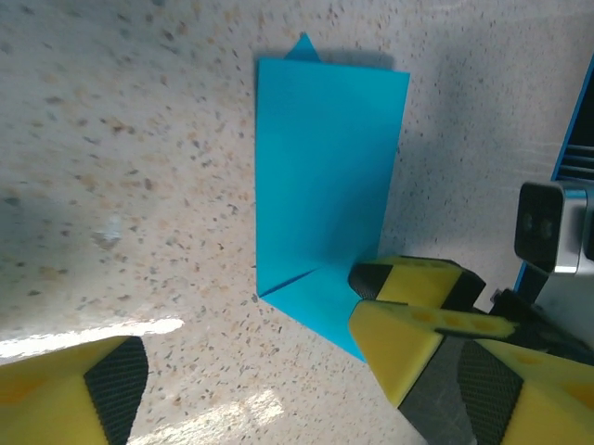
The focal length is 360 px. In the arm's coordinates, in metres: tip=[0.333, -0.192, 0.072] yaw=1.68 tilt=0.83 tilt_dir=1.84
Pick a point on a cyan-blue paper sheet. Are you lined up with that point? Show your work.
Cyan-blue paper sheet: pixel (329, 120)
Where the gripper would land if it went straight down: (181, 275)
Error right in the picture ≈ 0.077 m
Error up in the picture ≈ 0.051 m
Picture right, in the arm's axes = (cos(yaw), sin(yaw)) = (cos(1.68), sin(1.68)) = (-0.109, 0.994)
Picture up, in the arm's axes = (-sin(yaw), cos(yaw)) = (-0.994, -0.109)
Move = error right * picture right + error up * picture up = 0.077 * (-0.109, 0.994) + 0.051 * (-0.994, -0.109) = (-0.059, 0.071) m
Goal = tip + move = (0.333, -0.192) + (-0.059, 0.071) = (0.274, -0.121) m
Distance to move = sqrt((-0.059)^2 + 0.071^2) = 0.092 m
Lined up (within 0.02 m)? 0.092 >= 0.02, so no
